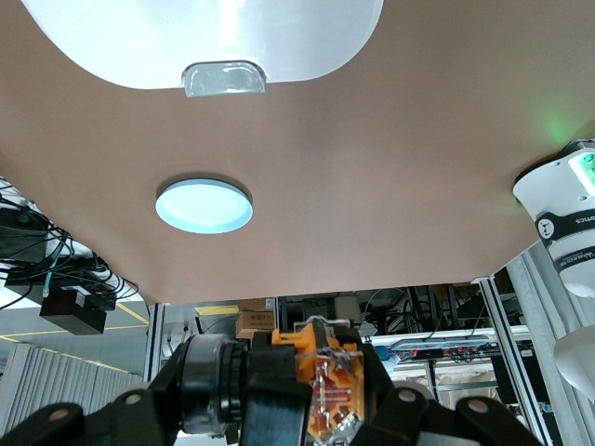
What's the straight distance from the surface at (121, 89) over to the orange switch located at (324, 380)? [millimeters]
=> Straight line: 479 mm.
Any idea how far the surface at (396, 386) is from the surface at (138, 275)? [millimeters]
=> roughly 1022 mm
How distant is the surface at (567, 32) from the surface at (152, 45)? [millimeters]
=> About 483 mm, straight-line.
